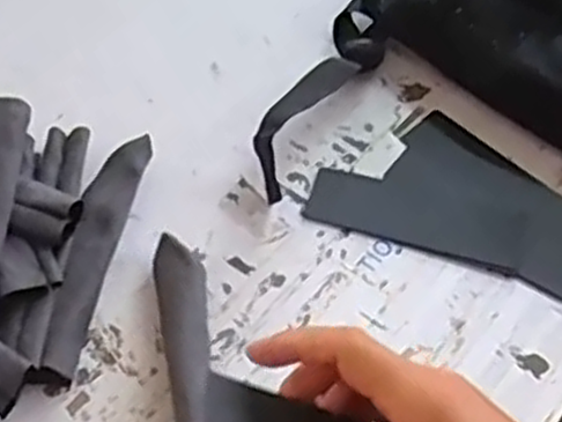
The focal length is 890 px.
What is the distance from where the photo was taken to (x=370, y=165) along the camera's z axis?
64.4 cm

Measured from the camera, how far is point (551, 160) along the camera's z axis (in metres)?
0.66

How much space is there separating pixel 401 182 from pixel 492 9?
148mm

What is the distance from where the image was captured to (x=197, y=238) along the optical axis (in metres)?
0.60

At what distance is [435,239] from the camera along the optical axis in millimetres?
612

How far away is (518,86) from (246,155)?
0.22 metres

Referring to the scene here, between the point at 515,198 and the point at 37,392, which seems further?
the point at 515,198

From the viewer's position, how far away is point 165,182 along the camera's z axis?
0.63 metres

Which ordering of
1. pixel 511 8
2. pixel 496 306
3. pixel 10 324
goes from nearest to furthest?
pixel 10 324 → pixel 496 306 → pixel 511 8

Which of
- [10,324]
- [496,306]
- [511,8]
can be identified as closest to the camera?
[10,324]

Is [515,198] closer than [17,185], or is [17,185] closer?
[17,185]

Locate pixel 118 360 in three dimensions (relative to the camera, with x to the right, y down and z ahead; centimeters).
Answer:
(-10.1, 9.3, 54.8)

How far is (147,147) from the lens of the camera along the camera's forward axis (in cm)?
62.4

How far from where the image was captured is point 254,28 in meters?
0.72

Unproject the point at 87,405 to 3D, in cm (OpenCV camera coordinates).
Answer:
(-11.6, 11.7, 52.8)

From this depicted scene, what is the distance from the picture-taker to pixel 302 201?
0.63 meters

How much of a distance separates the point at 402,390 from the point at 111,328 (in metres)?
0.26

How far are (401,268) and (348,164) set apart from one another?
0.305ft

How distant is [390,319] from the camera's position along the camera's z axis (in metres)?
0.58

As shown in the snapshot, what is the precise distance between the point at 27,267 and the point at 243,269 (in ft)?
0.46

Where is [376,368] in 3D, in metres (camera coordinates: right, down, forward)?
(0.038, 0.063, 0.353)

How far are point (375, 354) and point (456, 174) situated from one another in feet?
1.04

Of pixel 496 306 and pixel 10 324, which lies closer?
pixel 10 324
